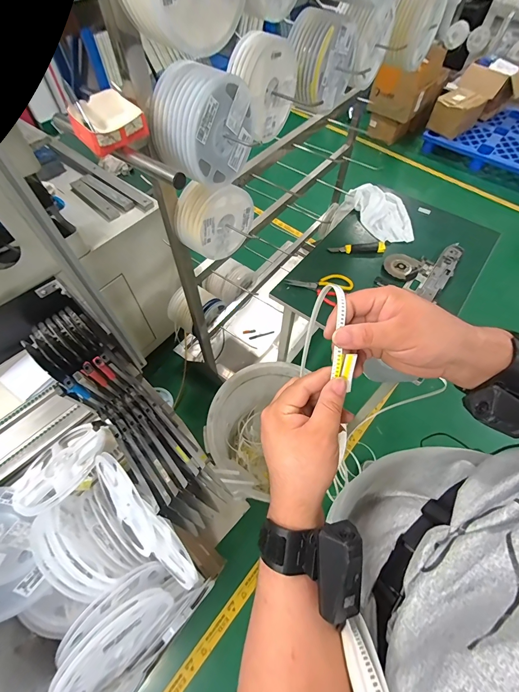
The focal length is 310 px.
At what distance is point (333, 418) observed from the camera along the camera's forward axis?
10.97 inches

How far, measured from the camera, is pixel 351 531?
240 mm

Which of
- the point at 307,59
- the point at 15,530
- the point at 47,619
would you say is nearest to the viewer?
the point at 47,619

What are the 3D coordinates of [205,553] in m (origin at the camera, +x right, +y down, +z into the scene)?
(-0.146, 0.563, 0.833)

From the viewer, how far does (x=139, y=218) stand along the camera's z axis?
1.051m

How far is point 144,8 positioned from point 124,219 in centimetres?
71.6

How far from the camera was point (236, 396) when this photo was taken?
1244mm

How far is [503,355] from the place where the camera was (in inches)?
10.84

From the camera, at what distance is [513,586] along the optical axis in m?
0.209

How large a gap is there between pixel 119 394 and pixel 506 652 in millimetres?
616

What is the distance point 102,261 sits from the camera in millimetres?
1030

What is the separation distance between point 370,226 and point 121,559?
3.612 ft

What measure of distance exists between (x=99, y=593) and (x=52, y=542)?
0.102 meters

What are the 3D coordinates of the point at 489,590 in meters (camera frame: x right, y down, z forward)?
(0.164, 0.174, 0.218)

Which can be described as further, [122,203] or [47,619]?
[122,203]

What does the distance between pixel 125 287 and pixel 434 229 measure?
3.647 ft

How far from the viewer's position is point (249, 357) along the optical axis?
1536mm

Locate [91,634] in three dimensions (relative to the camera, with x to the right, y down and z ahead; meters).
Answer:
(-0.243, 0.415, 0.442)

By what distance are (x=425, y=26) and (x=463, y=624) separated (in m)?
1.293

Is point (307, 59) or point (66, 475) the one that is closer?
point (66, 475)

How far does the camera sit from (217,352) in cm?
152.6

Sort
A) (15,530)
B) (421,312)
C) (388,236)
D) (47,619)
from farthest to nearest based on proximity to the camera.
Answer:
(388,236)
(15,530)
(47,619)
(421,312)
